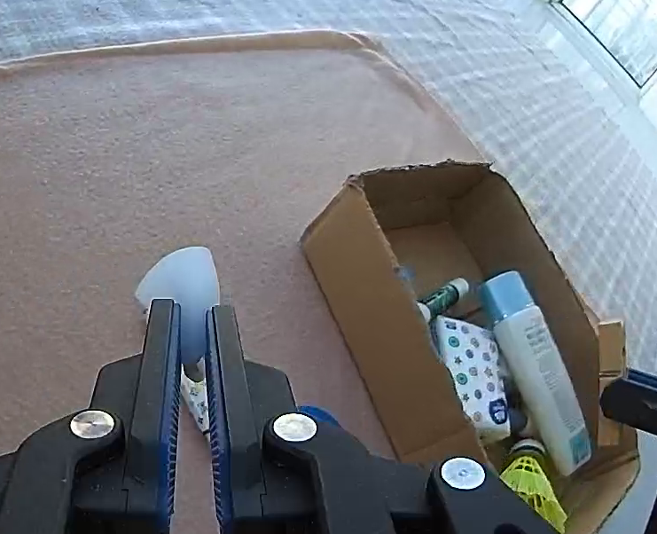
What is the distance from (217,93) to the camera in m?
0.38

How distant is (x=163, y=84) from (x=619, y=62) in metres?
1.50

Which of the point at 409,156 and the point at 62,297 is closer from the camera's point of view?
the point at 62,297

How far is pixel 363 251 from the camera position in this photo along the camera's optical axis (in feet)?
0.98

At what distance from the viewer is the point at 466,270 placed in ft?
1.39

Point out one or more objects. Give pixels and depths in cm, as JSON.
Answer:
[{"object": "small white cone", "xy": [179, 279], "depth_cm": 12.4}]

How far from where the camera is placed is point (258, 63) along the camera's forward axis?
1.416 ft

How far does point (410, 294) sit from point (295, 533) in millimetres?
214

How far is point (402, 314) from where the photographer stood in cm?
28.4

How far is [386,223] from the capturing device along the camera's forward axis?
1.261ft

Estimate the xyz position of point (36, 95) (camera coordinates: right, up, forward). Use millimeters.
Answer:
(-179, 104, 290)

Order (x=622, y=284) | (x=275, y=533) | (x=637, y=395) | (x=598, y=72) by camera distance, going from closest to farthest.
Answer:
(x=275, y=533) → (x=637, y=395) → (x=622, y=284) → (x=598, y=72)

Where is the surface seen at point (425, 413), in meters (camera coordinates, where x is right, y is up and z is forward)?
(0.054, -0.078, 0.283)

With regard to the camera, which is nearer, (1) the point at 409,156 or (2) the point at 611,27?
(1) the point at 409,156

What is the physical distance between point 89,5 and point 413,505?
0.43 m

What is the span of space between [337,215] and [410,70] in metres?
0.34

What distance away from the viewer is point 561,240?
22.33 inches

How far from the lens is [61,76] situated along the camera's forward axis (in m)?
0.31
